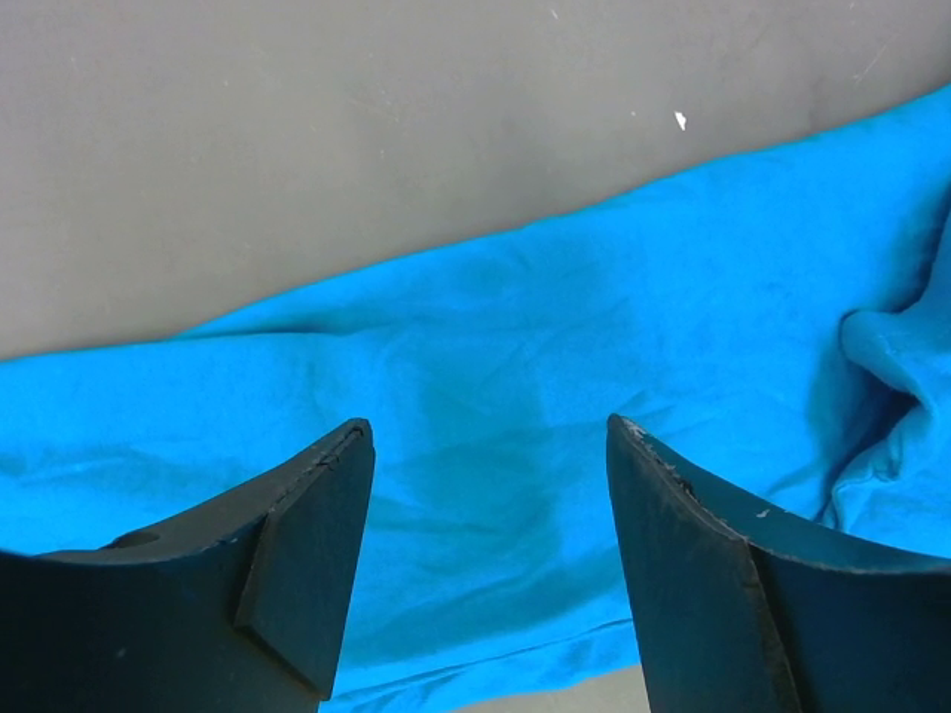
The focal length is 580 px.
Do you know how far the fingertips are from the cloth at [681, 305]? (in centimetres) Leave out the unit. 8.2
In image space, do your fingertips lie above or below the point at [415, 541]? above
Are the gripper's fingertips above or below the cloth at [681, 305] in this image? below
